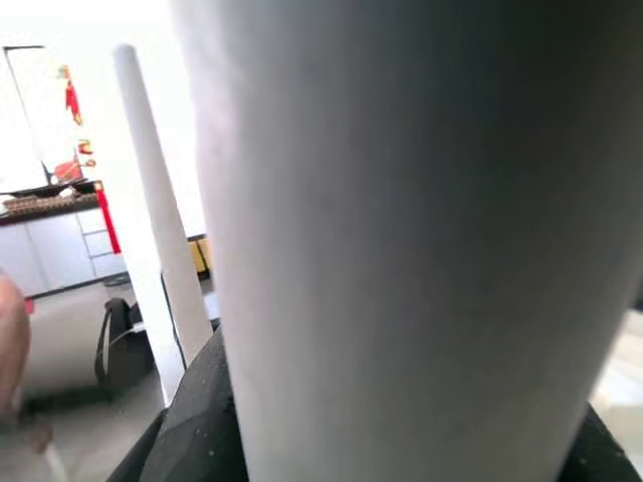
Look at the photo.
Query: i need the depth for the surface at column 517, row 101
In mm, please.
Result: 42mm or so.
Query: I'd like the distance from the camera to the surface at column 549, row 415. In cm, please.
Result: The depth is 6cm.
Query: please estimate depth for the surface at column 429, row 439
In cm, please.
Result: Its depth is about 6cm.
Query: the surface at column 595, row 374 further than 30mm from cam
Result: Yep
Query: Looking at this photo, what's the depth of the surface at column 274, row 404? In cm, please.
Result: That's 6cm.
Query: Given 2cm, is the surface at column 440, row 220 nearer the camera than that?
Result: Nope
